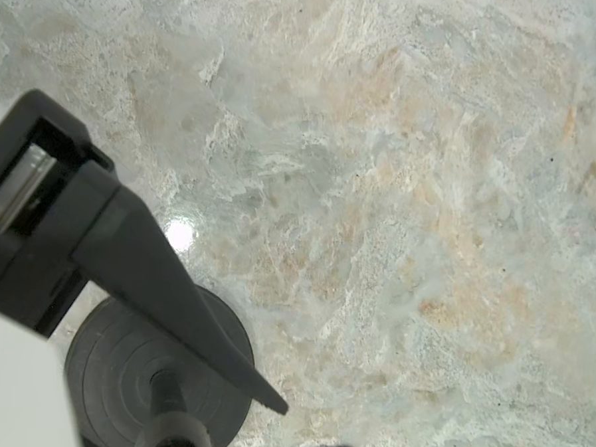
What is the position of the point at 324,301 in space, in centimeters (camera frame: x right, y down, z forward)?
(1.7, 5.1, 30.8)

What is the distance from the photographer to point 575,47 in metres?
0.400

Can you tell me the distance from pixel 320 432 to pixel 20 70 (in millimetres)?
283

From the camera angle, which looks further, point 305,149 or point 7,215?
point 305,149

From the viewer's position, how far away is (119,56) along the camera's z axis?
27.6 centimetres

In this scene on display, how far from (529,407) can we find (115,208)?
0.370m

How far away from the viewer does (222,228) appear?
0.946ft

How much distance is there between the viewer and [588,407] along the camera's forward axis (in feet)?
1.241

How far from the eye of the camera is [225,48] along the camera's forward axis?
30.0cm

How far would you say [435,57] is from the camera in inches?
13.91

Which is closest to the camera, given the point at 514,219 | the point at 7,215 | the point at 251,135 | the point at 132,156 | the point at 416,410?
the point at 7,215

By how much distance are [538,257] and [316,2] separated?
0.249 meters

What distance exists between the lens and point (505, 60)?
1.233 ft

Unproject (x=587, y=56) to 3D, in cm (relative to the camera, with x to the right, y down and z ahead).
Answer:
(23.5, -12.5, 40.4)

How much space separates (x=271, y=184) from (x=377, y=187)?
7.8cm

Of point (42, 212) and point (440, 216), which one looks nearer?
point (42, 212)

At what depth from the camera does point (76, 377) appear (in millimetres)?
239
